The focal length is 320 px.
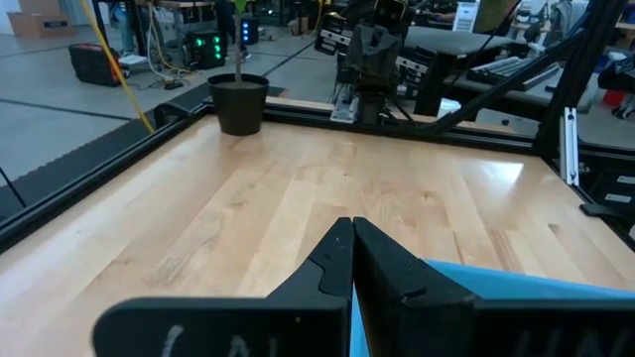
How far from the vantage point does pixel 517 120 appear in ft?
2.83

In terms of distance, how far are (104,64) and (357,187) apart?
4.13m

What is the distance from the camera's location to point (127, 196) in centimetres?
43.9

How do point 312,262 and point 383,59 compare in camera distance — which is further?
point 383,59

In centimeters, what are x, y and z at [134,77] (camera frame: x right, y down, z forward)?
(-231.9, -129.7, 397.8)

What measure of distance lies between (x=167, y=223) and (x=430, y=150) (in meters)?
0.50

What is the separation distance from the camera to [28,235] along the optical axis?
36.0 centimetres

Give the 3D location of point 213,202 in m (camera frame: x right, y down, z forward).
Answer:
(-0.147, 0.029, 0.443)

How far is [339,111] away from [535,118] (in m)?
0.52

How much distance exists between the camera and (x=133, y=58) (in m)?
4.18

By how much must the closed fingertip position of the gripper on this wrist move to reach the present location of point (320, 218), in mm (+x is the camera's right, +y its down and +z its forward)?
(-9, 30, 319)

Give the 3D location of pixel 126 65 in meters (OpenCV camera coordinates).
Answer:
(-2.390, -1.429, 3.928)

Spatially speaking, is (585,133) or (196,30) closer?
(585,133)

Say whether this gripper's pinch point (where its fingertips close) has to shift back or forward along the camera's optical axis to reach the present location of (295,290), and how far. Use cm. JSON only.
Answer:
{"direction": "back", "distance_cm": 4.9}

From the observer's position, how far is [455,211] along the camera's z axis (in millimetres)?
464

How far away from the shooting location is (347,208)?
453 mm

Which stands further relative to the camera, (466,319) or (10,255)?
(10,255)

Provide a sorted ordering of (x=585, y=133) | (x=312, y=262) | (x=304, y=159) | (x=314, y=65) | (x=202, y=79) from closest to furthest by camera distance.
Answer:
(x=312, y=262) → (x=304, y=159) → (x=585, y=133) → (x=202, y=79) → (x=314, y=65)

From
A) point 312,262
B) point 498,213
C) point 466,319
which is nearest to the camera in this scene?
point 466,319

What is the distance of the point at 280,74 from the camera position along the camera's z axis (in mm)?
4439

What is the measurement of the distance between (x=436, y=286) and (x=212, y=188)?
0.45 m

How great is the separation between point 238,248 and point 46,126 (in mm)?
3156

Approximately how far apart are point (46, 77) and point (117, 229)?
4685mm

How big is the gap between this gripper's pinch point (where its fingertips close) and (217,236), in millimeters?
311

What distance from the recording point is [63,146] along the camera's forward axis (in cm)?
234.7

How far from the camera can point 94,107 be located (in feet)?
9.96

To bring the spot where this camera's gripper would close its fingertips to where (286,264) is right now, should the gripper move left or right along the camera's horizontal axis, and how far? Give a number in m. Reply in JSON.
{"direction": "left", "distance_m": 0.048}
